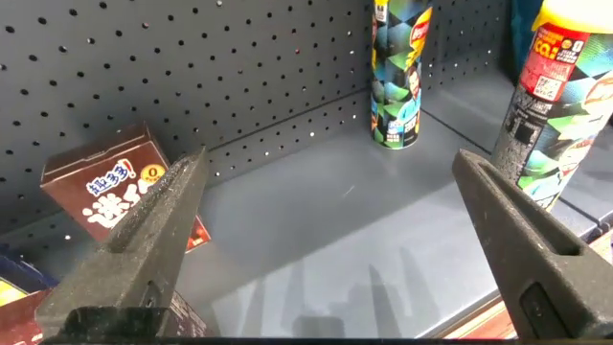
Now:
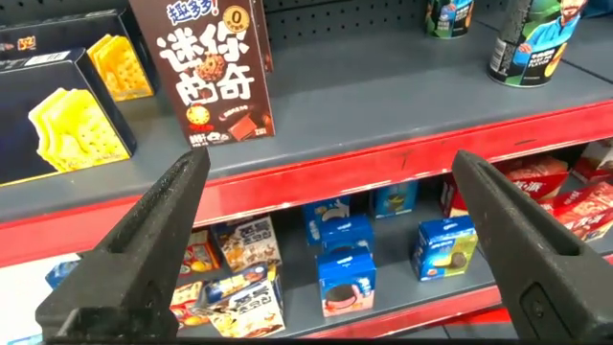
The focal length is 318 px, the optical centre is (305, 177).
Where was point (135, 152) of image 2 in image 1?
out of view
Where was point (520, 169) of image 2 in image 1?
hidden
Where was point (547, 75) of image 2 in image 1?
hidden
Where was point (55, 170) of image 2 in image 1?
out of view
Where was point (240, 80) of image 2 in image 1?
out of view
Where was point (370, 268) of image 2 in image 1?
out of view
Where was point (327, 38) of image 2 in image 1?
[265, 162]
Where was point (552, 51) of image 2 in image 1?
hidden
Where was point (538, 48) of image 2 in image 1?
hidden
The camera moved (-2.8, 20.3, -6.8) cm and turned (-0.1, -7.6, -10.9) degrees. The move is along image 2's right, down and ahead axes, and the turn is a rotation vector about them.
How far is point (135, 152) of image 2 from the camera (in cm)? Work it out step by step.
Same point in image 1: out of view, so can't triangulate
Estimated depth ≈ 32.4 cm
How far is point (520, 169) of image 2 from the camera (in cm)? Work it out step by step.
Same point in image 1: hidden, so can't triangulate
Estimated depth ≈ 67.1 cm
